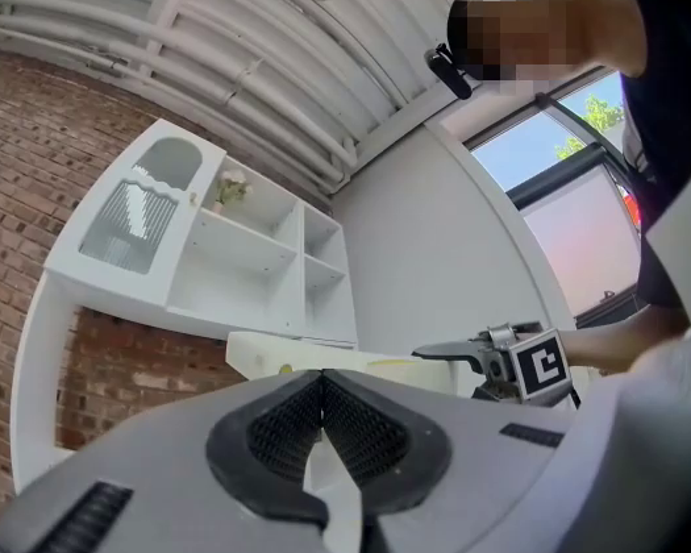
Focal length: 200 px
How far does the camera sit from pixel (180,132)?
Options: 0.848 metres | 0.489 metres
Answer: 0.489 metres
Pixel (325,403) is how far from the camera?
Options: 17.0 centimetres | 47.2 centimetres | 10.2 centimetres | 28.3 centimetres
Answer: 10.2 centimetres
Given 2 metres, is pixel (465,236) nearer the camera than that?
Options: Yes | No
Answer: Yes
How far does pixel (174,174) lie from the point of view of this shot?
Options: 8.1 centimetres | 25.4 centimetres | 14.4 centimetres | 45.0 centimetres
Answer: 45.0 centimetres
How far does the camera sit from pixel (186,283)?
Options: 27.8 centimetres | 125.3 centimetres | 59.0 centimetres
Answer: 59.0 centimetres
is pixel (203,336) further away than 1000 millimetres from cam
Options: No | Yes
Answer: No
